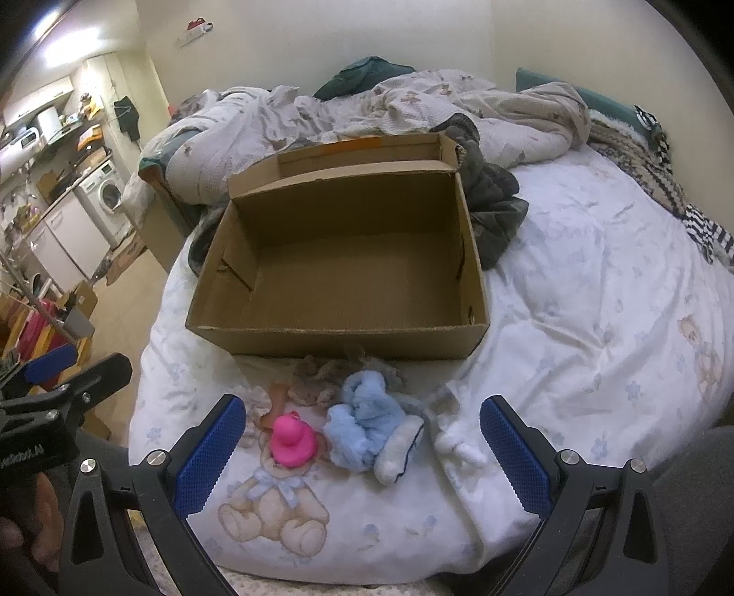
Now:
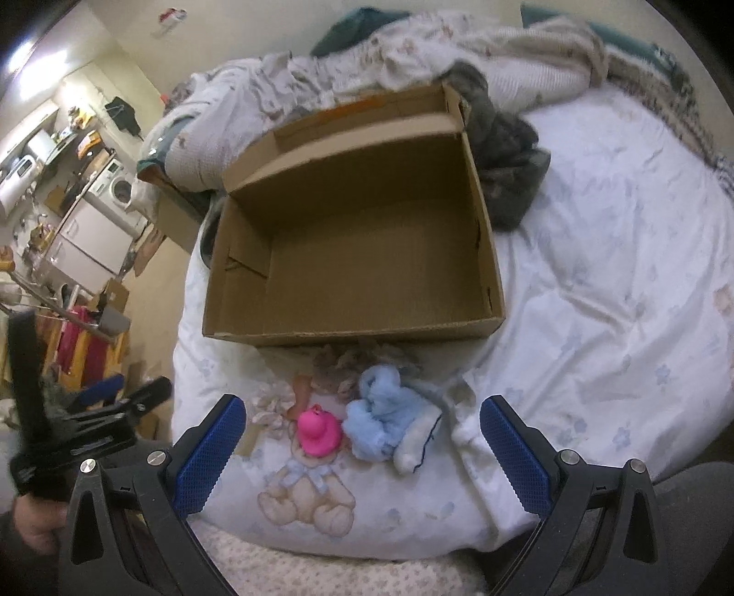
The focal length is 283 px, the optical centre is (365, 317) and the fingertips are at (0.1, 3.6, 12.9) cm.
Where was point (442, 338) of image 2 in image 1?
[423, 356]
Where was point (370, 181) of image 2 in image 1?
[366, 209]
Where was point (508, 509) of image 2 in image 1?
[495, 520]
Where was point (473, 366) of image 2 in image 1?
[454, 380]
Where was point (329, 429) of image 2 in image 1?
[305, 437]
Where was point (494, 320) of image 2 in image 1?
[480, 326]
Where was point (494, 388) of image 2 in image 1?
[475, 400]
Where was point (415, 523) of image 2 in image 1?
[395, 540]
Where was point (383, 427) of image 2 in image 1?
[365, 434]
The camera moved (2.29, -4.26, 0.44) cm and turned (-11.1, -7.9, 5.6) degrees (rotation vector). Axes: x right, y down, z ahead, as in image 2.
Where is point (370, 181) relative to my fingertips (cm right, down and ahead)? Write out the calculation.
Match in image 1: (366, 209)
Lens distortion: too large to triangulate
Depth by eye ~ 29.4 cm
Right of the camera ~ 0.7 cm
Down from the camera ~ -15.5 cm
From the fingertips = (right, down, depth) - fingertips = (0.7, -15.5, 29.4) - (0.1, 3.6, 12.9) = (0.6, -19.1, 16.5) cm
Between the fingers? no
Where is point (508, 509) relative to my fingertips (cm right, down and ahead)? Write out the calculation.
Match in image 1: (495, 520)
Lens distortion: too large to triangulate
Depth by eye ~ 17.8 cm
Right of the camera ~ 12.4 cm
Down from the camera ~ 16.5 cm
From the fingertips = (right, down, depth) - fingertips = (12.4, 16.5, 17.8) - (0.1, 3.6, 12.9) = (12.3, 12.9, 4.9) cm
Between the fingers? no
